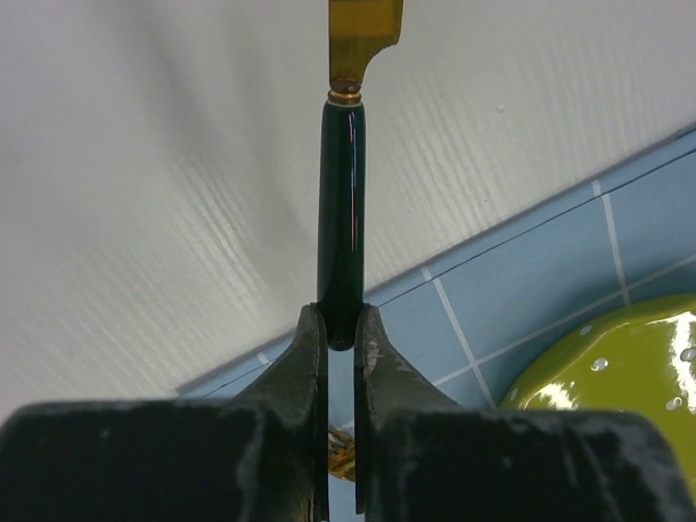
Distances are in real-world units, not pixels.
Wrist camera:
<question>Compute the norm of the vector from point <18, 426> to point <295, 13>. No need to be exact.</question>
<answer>approx. 152 mm</answer>
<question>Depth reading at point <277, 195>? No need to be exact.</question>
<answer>approx. 174 mm</answer>
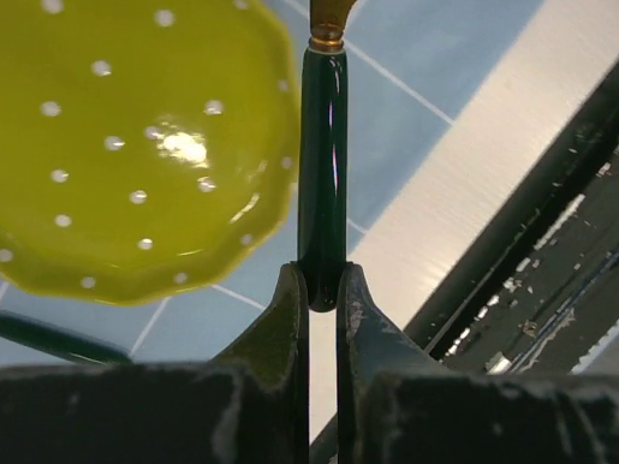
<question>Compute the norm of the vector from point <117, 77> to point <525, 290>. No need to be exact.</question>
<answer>approx. 300 mm</answer>
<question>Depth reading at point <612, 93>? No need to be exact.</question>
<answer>approx. 283 mm</answer>
